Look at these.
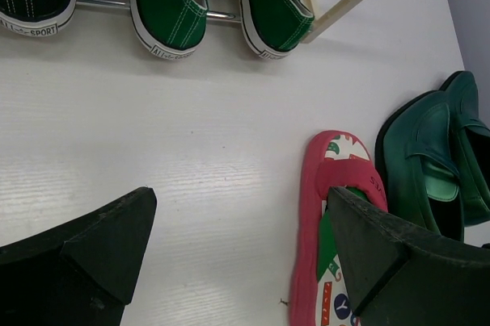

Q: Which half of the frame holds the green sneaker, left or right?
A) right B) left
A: B
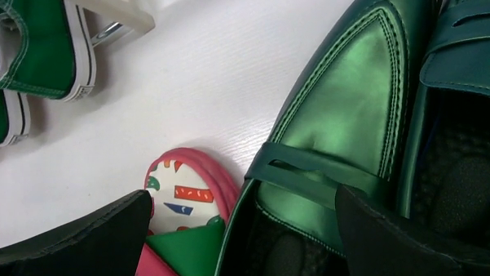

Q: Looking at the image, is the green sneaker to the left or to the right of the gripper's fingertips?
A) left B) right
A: A
